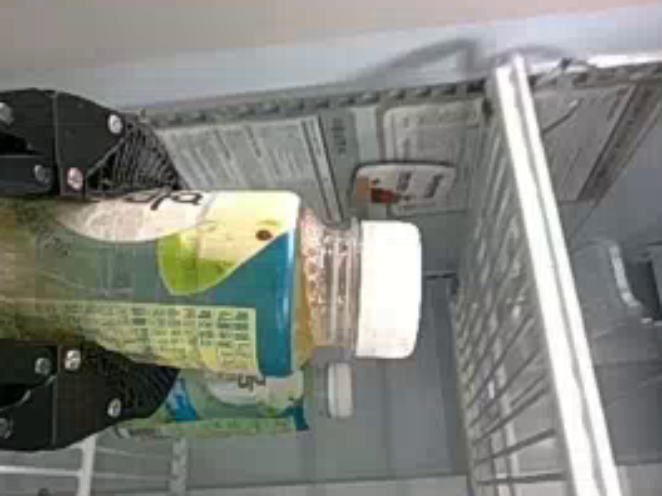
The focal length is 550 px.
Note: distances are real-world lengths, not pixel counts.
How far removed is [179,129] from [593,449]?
271 mm

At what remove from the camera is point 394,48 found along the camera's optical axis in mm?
274

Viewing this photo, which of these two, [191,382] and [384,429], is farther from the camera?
[384,429]

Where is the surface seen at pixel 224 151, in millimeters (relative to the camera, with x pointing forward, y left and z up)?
(348, 67, 60)

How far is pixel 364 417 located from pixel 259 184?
0.893 ft

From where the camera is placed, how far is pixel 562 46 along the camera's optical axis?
0.897 feet

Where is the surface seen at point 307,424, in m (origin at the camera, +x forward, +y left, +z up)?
(0.395, 0.017, -0.130)

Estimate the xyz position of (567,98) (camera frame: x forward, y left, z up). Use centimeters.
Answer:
(30.3, -13.3, 8.4)

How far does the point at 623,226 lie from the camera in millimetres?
455

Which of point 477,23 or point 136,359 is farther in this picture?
point 477,23

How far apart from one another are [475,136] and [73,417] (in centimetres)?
28.1

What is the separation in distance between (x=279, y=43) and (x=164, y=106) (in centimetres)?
8.1

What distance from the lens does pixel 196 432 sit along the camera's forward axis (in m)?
0.40

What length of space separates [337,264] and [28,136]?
3.12 inches

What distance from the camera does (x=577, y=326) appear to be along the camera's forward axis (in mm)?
195

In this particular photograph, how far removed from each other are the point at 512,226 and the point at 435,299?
29.9cm

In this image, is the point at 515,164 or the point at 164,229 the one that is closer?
the point at 164,229

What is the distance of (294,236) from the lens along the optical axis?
0.460 feet

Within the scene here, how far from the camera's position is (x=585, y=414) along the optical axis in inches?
7.19

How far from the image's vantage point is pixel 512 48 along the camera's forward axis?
275mm

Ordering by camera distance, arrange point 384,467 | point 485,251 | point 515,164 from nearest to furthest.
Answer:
point 515,164 → point 485,251 → point 384,467

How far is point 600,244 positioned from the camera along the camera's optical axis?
222 mm

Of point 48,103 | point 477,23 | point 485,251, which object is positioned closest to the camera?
point 48,103
